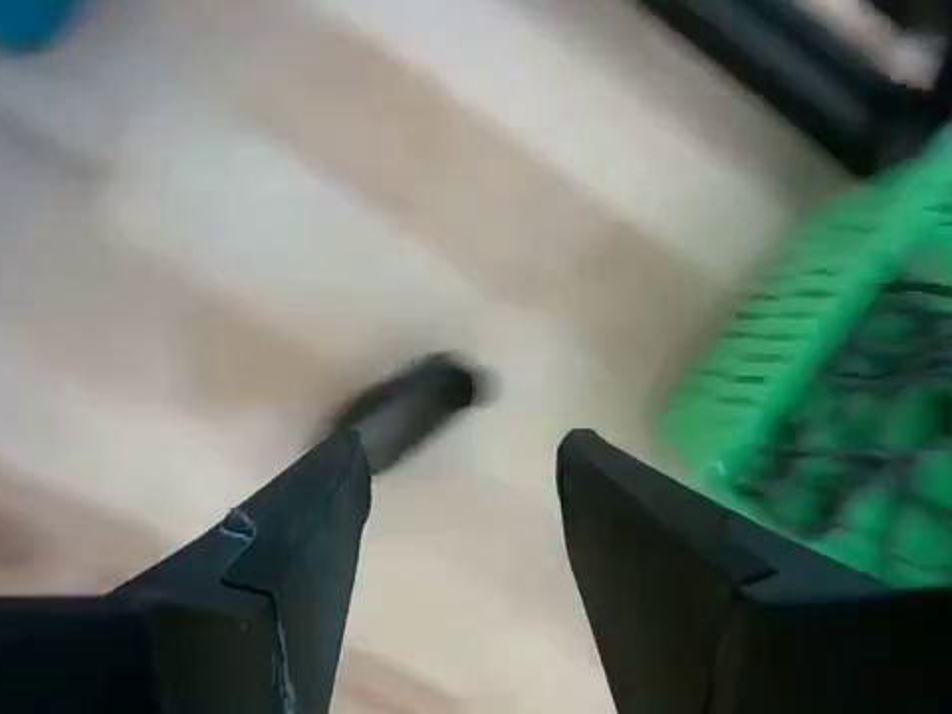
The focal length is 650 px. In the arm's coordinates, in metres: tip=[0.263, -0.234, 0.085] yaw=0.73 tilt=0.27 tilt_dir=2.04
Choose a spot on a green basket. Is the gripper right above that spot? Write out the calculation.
Green basket: pixel (945, 221)
Where the gripper would land: (430, 389)
Gap right in the picture ≈ 0.139 m
Gap up in the picture ≈ 0.047 m
Picture right, in the arm's axes = (cos(yaw), sin(yaw)) = (cos(0.73), sin(0.73)) = (0.745, 0.667)
Picture up, in the arm's axes = (-sin(yaw), cos(yaw)) = (-0.667, 0.745)
Move = gap right * picture right + gap up * picture up = 0.139 * (0.745, 0.667) + 0.047 * (-0.667, 0.745) = (0.072, 0.128) m
New position = tip + move = (0.263, -0.234) + (0.072, 0.128) = (0.335, -0.106) m
Distance to move = sqrt(0.072^2 + 0.128^2) = 0.147 m
Lined up (within 0.02 m)? 0.147 >= 0.02, so no
